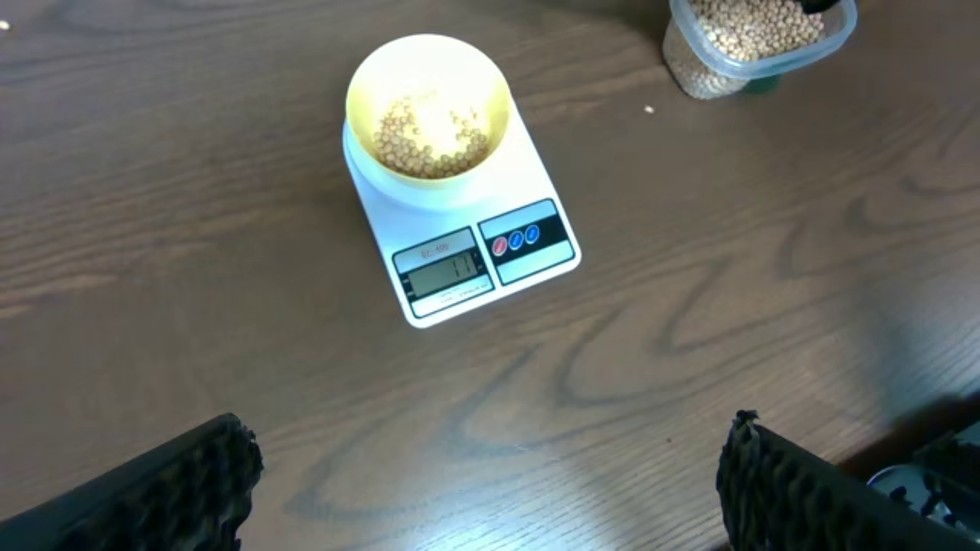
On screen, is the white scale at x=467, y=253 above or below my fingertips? above
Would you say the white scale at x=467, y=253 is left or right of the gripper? left
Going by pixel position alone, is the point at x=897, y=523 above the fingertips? nope
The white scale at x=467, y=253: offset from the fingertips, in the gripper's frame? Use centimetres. left 2.1 centimetres, down 8.6 centimetres and forward 29.4 centimetres
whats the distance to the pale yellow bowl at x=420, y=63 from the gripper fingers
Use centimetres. ~35.0 centimetres
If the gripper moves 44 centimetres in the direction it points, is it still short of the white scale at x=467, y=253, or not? nope
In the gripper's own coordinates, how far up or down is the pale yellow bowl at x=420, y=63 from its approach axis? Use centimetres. up 5.1 centimetres
